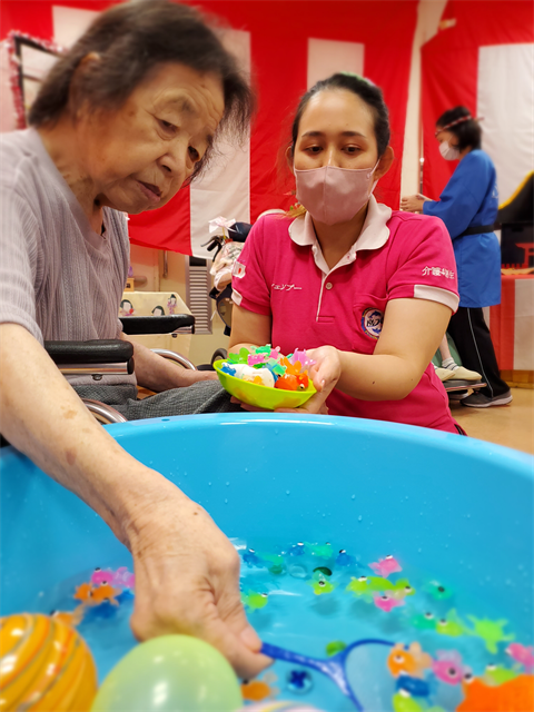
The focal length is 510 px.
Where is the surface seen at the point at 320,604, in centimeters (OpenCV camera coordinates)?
(7, 30, 62)

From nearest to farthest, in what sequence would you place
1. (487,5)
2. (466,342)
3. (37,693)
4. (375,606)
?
(37,693)
(375,606)
(466,342)
(487,5)

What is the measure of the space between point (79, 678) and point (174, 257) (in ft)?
11.4

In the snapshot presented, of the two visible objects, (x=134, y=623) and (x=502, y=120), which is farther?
(x=502, y=120)

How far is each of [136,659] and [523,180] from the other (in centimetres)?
445

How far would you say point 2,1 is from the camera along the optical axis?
0.41 m

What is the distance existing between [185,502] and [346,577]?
323mm

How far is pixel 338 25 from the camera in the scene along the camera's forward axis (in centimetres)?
70

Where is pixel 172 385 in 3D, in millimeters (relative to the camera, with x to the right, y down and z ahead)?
(-222, 70, 1198)

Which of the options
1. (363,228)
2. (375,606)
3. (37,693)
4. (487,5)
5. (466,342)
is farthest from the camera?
(487,5)

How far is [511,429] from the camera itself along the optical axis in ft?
8.21

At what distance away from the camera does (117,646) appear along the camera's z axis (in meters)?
0.45

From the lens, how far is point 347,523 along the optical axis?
2.40ft

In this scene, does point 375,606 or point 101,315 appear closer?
point 375,606

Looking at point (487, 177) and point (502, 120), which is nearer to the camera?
point (487, 177)

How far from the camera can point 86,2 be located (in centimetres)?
45

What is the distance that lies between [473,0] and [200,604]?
4.48 metres

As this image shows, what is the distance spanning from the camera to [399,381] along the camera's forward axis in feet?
3.09

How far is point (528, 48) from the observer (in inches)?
148

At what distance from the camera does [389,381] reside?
0.94 metres

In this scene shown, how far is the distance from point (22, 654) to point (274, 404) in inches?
21.6

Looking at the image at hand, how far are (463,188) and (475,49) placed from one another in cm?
167

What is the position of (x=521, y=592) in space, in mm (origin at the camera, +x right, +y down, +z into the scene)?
(282, 263, 564)
